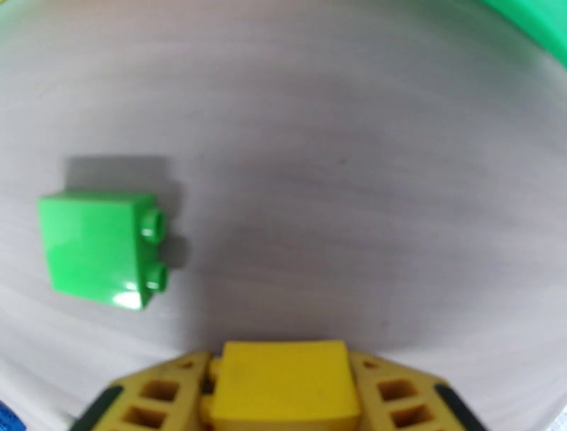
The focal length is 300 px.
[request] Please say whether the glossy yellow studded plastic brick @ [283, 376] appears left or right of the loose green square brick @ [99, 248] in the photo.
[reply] right
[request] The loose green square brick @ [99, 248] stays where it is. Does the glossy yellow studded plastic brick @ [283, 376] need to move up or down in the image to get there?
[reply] up
